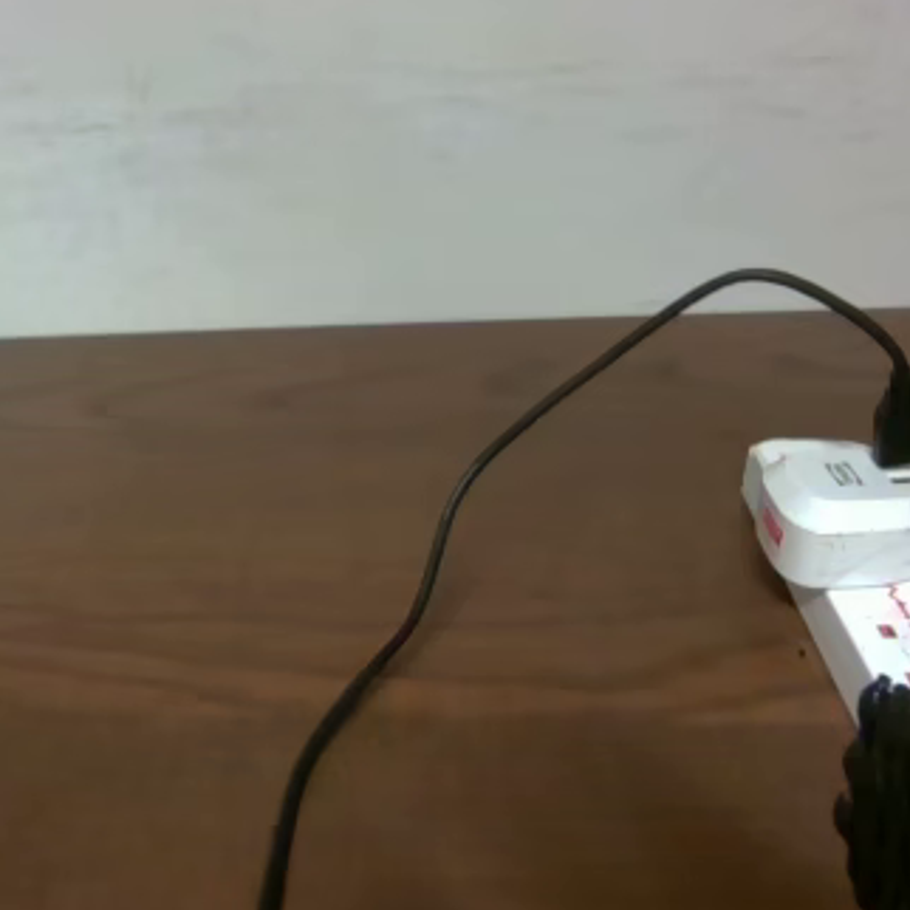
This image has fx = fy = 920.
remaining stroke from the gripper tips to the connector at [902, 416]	22.7 cm
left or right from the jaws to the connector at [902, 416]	right
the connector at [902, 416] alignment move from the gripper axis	18.4 cm right, then 4.4 cm down
